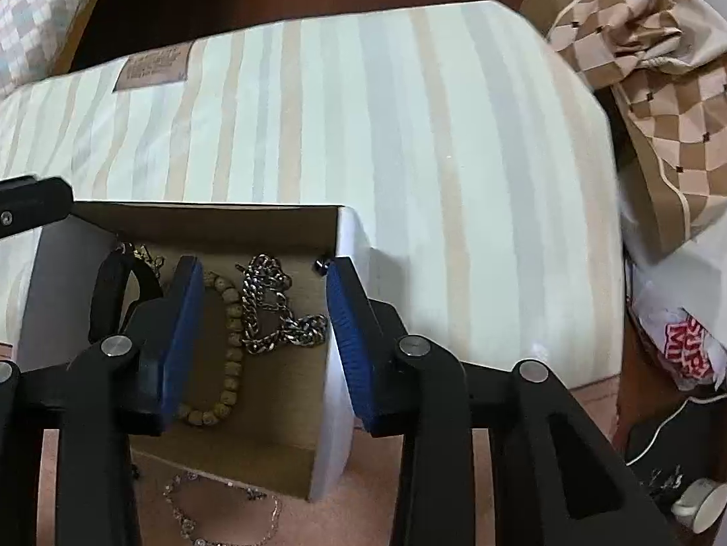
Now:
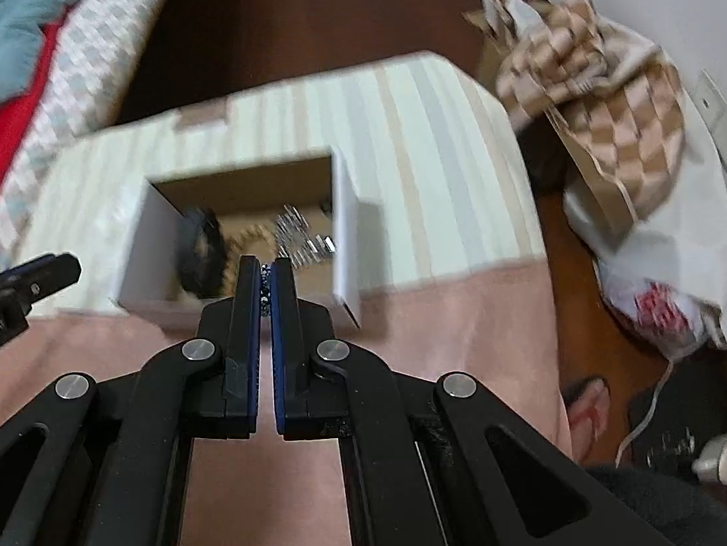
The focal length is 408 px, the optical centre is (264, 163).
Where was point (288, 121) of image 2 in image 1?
[273, 84]
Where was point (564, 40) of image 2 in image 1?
[641, 2]
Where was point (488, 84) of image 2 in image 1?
[533, 29]
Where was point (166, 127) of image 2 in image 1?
[109, 82]
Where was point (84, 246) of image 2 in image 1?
[9, 250]
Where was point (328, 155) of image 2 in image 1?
[333, 205]
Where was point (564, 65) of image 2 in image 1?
[636, 32]
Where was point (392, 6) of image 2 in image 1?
out of view
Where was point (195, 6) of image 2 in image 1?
out of view
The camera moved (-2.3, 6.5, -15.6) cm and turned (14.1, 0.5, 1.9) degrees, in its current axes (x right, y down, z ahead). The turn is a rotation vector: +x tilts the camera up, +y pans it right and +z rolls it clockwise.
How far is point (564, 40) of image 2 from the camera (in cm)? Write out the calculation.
In image 1: (641, 2)
Lens distortion: too large to triangulate
Estimated depth ≈ 52.8 cm
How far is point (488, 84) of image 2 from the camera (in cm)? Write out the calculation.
In image 1: (533, 29)
Lens distortion: too large to triangulate
Estimated depth ≈ 76.8 cm
